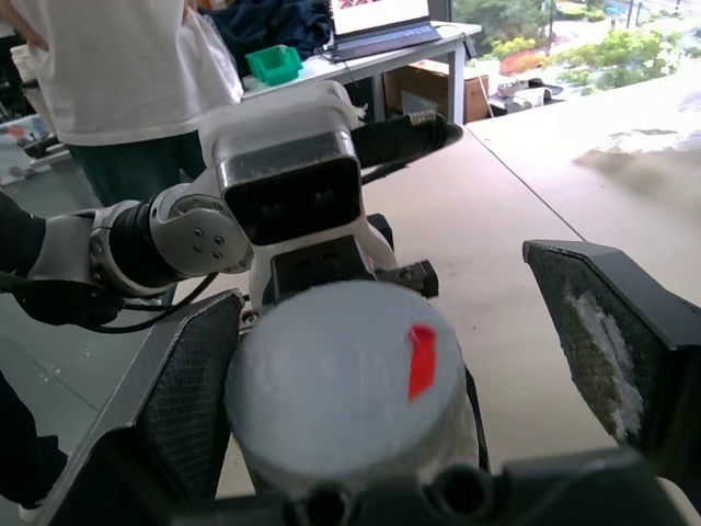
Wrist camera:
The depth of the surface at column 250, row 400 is 8 centimeters.
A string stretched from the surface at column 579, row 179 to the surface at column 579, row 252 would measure 45 centimeters.
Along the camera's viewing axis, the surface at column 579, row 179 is 46 centimeters out.
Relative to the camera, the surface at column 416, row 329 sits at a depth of 9 centimeters.
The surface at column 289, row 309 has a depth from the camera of 10 centimeters.
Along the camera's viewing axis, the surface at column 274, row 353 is 9 centimeters out.
